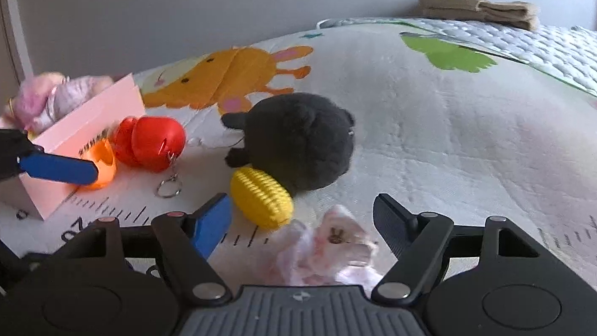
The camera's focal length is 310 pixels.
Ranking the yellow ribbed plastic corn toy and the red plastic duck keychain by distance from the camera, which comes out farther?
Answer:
red plastic duck keychain
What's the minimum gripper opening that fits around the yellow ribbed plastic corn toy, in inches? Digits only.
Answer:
1.3
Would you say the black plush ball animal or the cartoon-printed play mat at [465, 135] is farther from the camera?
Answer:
cartoon-printed play mat
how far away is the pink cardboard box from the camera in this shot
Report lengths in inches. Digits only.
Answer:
10.6
